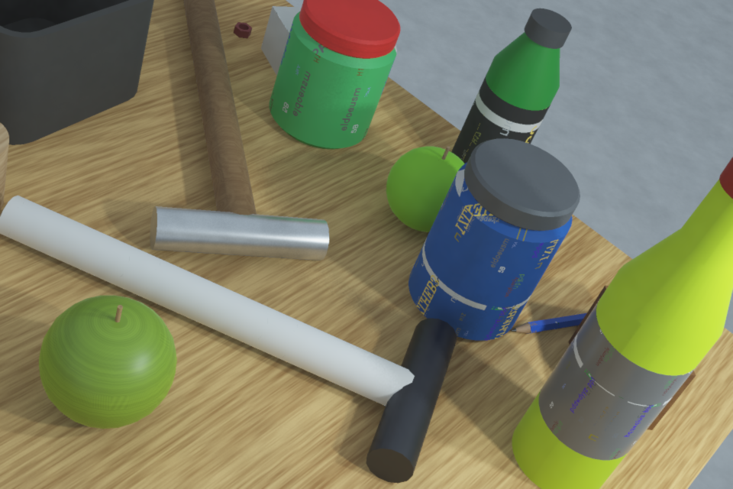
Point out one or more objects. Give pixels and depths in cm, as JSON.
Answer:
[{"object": "hammer", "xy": [228, 172], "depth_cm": 67.2}, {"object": "pencil", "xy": [550, 324], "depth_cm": 68.5}]

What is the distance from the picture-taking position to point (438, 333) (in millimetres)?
619

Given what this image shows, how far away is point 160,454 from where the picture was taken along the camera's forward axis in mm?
530

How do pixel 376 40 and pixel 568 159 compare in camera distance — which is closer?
pixel 376 40

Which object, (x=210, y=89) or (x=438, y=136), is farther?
(x=438, y=136)

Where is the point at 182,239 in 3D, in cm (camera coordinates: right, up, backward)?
(-11.3, 0.3, -62.4)

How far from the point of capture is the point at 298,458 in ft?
1.819

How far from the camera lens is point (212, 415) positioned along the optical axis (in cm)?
55.8

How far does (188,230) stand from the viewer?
624 millimetres

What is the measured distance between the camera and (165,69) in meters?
0.776

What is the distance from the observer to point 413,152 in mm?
707

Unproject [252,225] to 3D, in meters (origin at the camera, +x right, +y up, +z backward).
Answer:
(-0.072, 0.012, -0.640)

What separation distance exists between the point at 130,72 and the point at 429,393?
31.8 centimetres

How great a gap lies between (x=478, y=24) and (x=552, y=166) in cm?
184.4

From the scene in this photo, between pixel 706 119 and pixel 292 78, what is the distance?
188.2cm

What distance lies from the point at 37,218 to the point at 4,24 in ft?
0.752

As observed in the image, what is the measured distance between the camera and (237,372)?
0.585 m

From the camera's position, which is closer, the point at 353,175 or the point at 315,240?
the point at 315,240
